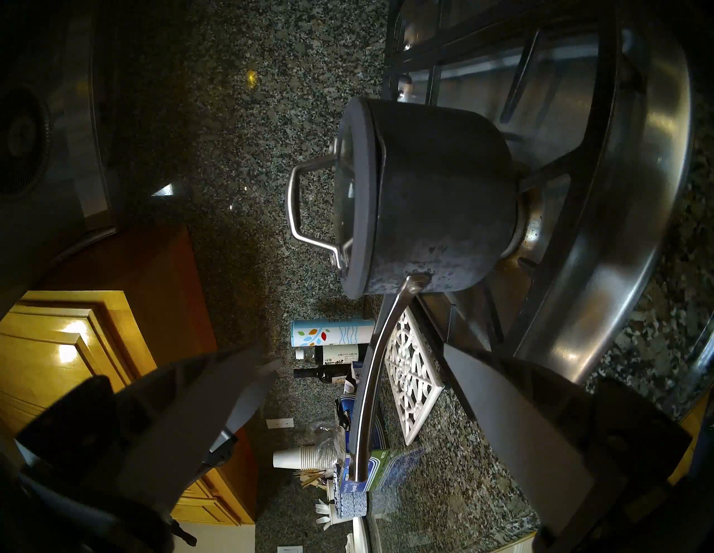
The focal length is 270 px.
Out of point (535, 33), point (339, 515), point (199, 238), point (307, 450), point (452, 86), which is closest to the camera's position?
point (535, 33)

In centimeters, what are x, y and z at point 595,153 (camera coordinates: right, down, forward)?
(11.5, -5.7, 10.6)

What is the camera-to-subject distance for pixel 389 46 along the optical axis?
41.4cm

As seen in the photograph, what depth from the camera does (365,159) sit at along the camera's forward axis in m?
0.142

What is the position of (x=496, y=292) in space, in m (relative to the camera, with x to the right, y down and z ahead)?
(0.112, 0.014, 0.203)

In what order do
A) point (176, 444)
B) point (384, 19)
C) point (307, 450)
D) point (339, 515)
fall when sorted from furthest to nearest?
point (307, 450)
point (339, 515)
point (384, 19)
point (176, 444)

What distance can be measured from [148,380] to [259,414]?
1.127 m

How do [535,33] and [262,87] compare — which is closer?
[535,33]

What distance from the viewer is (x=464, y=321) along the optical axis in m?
0.265

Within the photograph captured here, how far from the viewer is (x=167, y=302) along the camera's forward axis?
520mm

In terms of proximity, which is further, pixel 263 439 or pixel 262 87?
pixel 263 439

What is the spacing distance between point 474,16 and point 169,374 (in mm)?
314

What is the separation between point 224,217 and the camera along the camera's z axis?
0.617 metres

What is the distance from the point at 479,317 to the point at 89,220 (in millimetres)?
774

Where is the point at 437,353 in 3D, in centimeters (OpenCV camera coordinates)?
(9.0, 8.3, 28.2)

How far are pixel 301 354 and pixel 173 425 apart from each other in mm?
712

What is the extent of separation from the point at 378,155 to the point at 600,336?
0.159 m

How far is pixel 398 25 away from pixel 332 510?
1585 mm

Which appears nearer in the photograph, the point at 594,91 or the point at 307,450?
the point at 594,91

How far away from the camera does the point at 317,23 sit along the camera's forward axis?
44.6 centimetres

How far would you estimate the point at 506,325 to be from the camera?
7.48 inches

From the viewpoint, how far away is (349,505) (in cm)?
77.8

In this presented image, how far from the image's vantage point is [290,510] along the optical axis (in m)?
1.099
